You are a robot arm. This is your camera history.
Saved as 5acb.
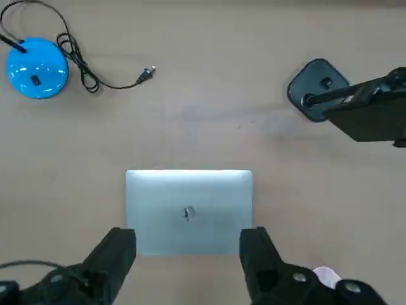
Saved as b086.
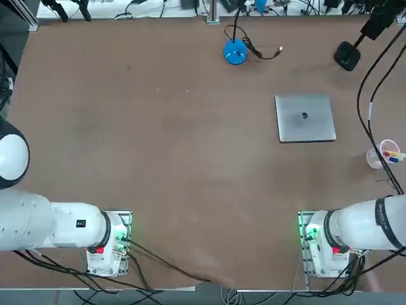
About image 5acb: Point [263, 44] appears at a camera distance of 0.580 m.
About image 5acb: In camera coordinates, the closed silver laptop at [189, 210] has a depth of 0.596 m.
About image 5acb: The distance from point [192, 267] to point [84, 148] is 0.396 m.
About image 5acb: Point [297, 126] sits 0.595 m from the camera.
